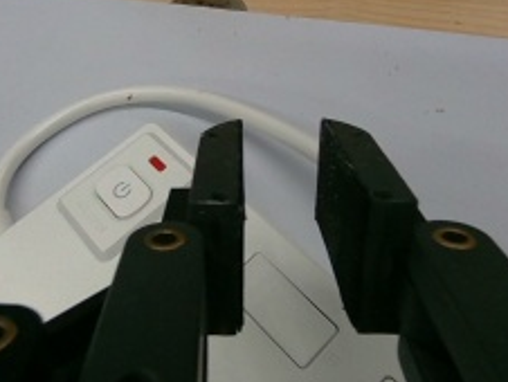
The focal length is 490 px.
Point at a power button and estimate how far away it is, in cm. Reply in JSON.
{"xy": [122, 192], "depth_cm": 15.1}
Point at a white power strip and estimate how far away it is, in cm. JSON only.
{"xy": [297, 356], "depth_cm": 11.9}
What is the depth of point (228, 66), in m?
0.215
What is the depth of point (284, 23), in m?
0.227
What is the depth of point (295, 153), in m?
0.184
